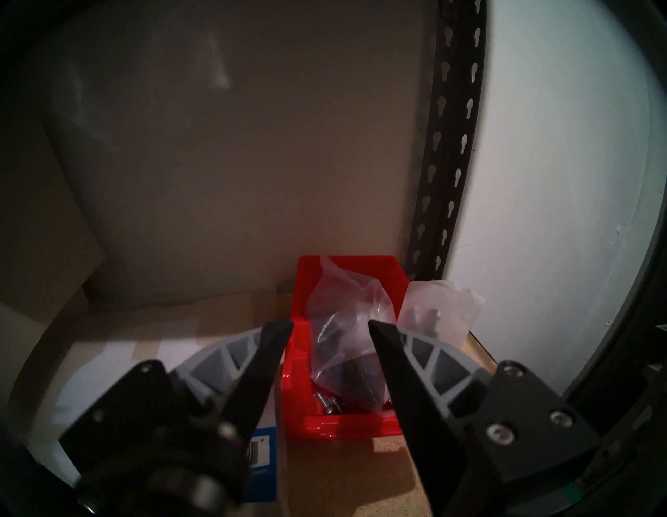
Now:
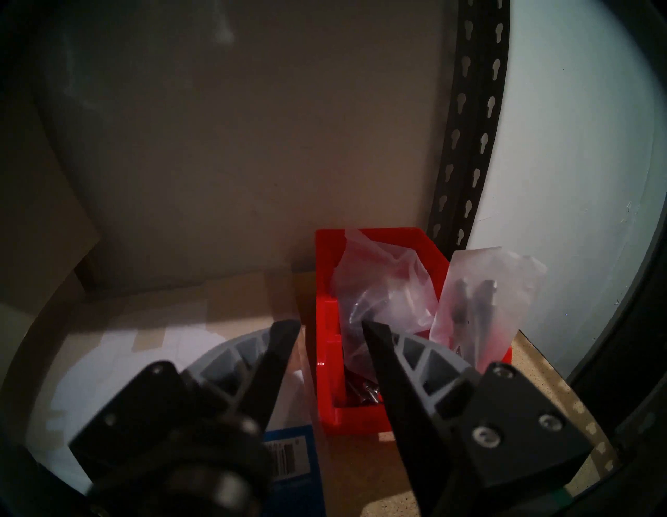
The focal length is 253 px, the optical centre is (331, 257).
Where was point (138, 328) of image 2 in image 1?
[136, 340]
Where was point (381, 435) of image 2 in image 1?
[341, 443]
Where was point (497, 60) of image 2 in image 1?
[471, 99]
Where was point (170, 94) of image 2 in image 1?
[172, 131]
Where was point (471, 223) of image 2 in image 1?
[447, 251]
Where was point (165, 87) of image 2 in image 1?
[167, 124]
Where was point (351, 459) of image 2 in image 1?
[316, 463]
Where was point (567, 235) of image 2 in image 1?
[550, 259]
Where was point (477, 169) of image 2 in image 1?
[452, 201]
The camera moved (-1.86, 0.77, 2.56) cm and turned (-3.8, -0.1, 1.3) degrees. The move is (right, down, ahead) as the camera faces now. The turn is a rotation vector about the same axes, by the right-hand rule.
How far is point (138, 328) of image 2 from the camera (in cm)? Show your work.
Match in image 1: (136, 340)
Lens distortion: too large to triangulate
Depth ≈ 16.8 cm
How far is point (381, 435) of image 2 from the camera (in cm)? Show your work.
Match in image 1: (341, 443)
Lens distortion: too large to triangulate
Depth ≈ 15.2 cm
